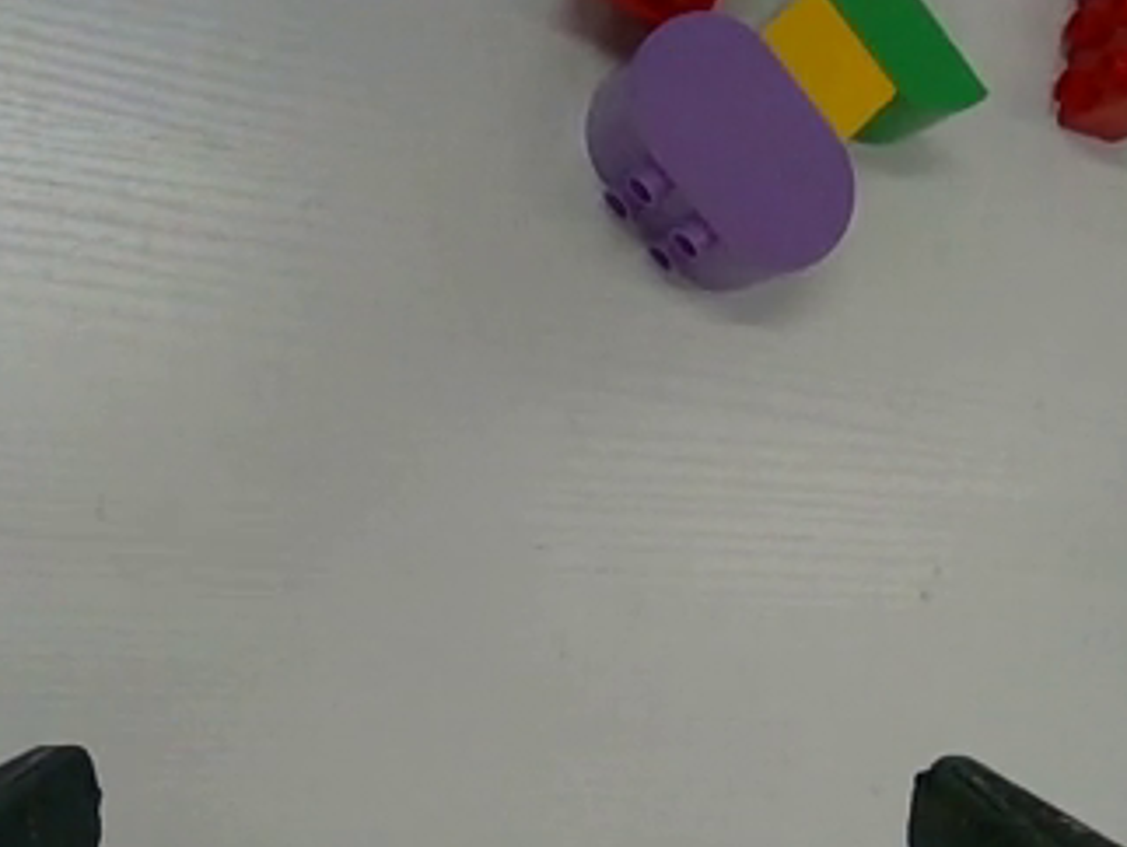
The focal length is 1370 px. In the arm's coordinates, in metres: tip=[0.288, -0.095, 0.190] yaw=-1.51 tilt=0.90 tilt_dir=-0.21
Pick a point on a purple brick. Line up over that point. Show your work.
Purple brick: pixel (722, 166)
Where the gripper would land: (287, 679)
Offset right in the picture ≈ 0.092 m
Offset up in the picture ≈ 0.115 m
Picture right, in the arm's axes = (cos(yaw), sin(yaw)) = (cos(-1.51), sin(-1.51)) = (0.061, -0.998)
Picture up, in the arm's axes = (-sin(yaw), cos(yaw)) = (0.998, 0.061)
Move = offset right * picture right + offset up * picture up = 0.092 * (0.061, -0.998) + 0.115 * (0.998, 0.061) = (0.120, -0.085) m
Goal = tip + move = (0.288, -0.095) + (0.120, -0.085) = (0.408, -0.180) m
Distance to move = sqrt(0.120^2 + (-0.085)^2) = 0.147 m
Lined up before moving (within 0.02 m)? 0.147 >= 0.02, so no
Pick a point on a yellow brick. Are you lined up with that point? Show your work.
Yellow brick: pixel (810, 36)
Where the gripper would land: (287, 679)
Offset right in the picture ≈ 0.113 m
Offset up in the picture ≈ 0.145 m
Picture right, in the arm's axes = (cos(yaw), sin(yaw)) = (cos(-1.51), sin(-1.51)) = (0.061, -0.998)
Picture up, in the arm's axes = (-sin(yaw), cos(yaw)) = (0.998, 0.061)
Move = offset right * picture right + offset up * picture up = 0.113 * (0.061, -0.998) + 0.145 * (0.998, 0.061) = (0.152, -0.104) m
Goal = tip + move = (0.288, -0.095) + (0.152, -0.104) = (0.440, -0.199) m
Distance to move = sqrt(0.152^2 + (-0.104)^2) = 0.184 m
Lined up (within 0.02 m)? 0.184 >= 0.02, so no
